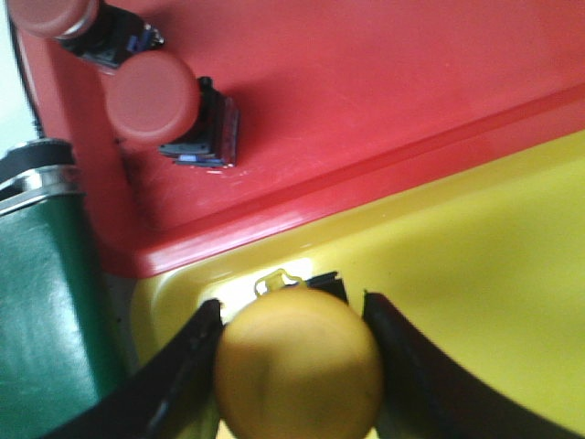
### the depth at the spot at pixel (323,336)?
0.092 m.

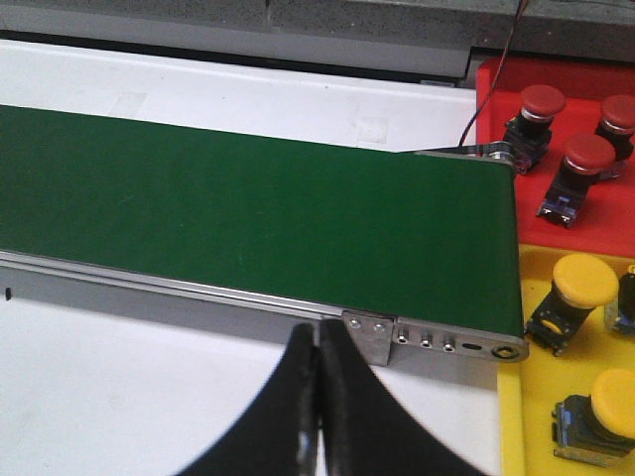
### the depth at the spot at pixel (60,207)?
0.372 m.

